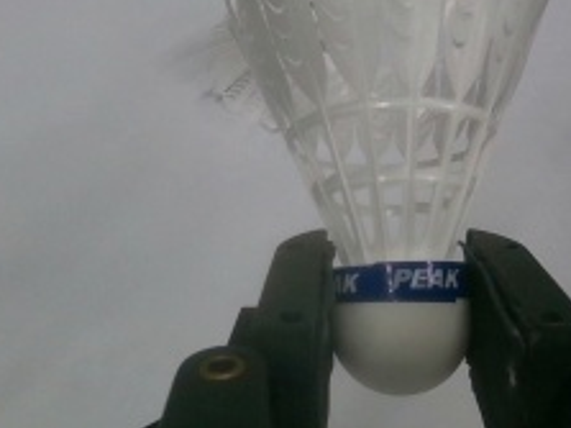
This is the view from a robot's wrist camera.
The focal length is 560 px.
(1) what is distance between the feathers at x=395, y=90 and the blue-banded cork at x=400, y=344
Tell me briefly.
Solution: The distance is about 0.040 m.
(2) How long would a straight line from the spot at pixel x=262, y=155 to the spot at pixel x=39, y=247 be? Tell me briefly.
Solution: Estimated: 0.113 m.
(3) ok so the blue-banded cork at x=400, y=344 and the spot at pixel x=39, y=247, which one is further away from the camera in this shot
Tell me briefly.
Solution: The spot at pixel x=39, y=247, I'd say.
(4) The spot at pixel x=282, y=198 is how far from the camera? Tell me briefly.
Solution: I'd say 0.283 m.
